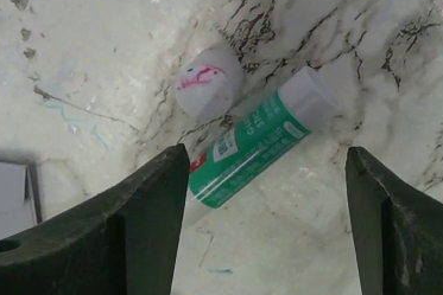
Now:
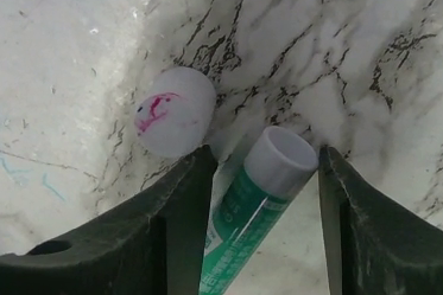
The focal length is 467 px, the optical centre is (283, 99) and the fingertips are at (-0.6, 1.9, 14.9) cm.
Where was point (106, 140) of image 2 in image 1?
[152, 97]
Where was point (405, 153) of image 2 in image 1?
[409, 128]
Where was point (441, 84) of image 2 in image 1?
out of view
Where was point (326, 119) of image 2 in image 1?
[342, 91]
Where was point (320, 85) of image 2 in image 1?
[339, 61]
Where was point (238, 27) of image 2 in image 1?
[275, 6]
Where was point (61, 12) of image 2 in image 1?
out of view
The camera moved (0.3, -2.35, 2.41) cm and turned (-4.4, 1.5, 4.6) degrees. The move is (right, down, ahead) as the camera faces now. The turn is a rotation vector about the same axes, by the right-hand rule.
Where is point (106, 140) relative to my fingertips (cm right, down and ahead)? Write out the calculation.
Match in image 1: (152, 97)
Lens distortion: small
Without the rotation = (152, 97) rotated by (4.4, -1.5, -4.6) degrees = (137, 72)
Parallax in y = 72 - 140 = -68 px
Pixels from centre = 72 - 99 = -27 px
Depth = (focal length × move down - pixels from centre × move ahead) / parallax = (467 × (-2.35) - (-27) × 2.41) / (-68) = (-1097.45 - (-65.07)) / (-68) = -1032.38 / (-68) = 15.2 cm
Right of the camera = (x - centre x) × depth / focal length = (106 - 283) × 15.2 / 467 = -5.8 cm
Down from the camera = (y - centre y) × depth / focal length = (140 - 99) × 15.2 / 467 = 1.3 cm
Offset = (right, down, depth) - fingertips = (-5.8, 1.3, 15.2) - (-0.6, 1.9, 14.9) = (-5.2, -0.6, 0.3) cm
Would the fingertips close on that exact spot? no
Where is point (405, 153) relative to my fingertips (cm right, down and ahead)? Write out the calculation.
Match in image 1: (409, 128)
Lens distortion: small
Without the rotation = (409, 128) rotated by (4.4, -1.5, -4.6) degrees = (396, 82)
Parallax in y = 82 - 153 = -71 px
Pixels from centre = 82 - 99 = -17 px
Depth = (focal length × move down - pixels from centre × move ahead) / parallax = (467 × (-2.35) - (-17) × 2.41) / (-71) = (-1097.45 - (-40.97)) / (-71) = -1056.48 / (-71) = 14.9 cm
Right of the camera = (x - centre x) × depth / focal length = (405 - 283) × 14.9 / 467 = 3.9 cm
Down from the camera = (y - centre y) × depth / focal length = (153 - 99) × 14.9 / 467 = 1.7 cm
Offset = (right, down, depth) - fingertips = (3.9, 1.7, 14.9) - (-0.6, 1.9, 14.9) = (4.5, -0.2, 0.0) cm
Would the fingertips close on that exact spot? maybe
